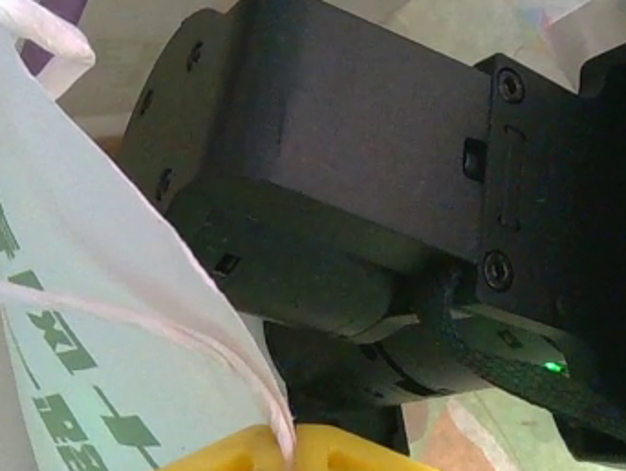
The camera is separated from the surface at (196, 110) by 4.8 inches.
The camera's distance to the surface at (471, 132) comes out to 5.2 inches.
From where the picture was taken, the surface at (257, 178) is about 4.3 inches away.
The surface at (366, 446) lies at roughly 3.4 inches from the camera.
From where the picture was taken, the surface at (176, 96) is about 5.4 inches away.
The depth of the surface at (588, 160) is 5.8 inches.
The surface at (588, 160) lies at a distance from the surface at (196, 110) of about 3.2 inches.
